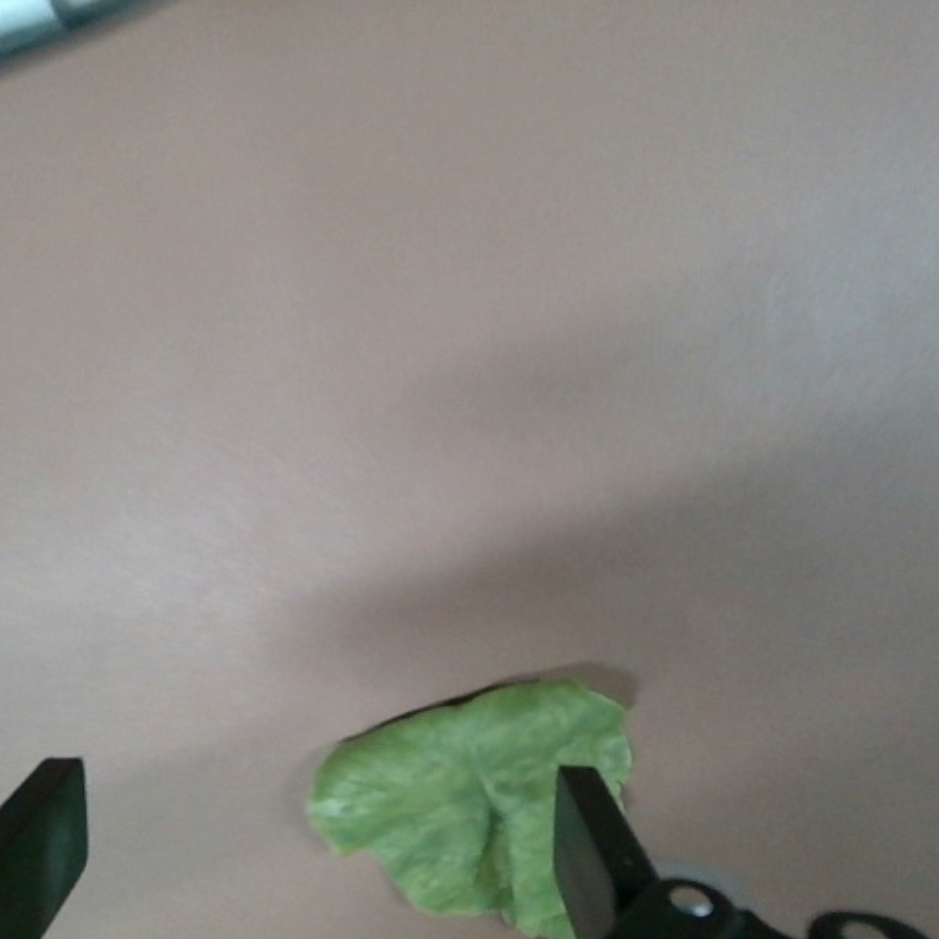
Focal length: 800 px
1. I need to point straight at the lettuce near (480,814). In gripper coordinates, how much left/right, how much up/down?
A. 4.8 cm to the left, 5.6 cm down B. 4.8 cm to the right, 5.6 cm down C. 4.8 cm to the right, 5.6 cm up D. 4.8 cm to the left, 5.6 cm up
B
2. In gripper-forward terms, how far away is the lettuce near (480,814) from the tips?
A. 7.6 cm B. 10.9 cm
B
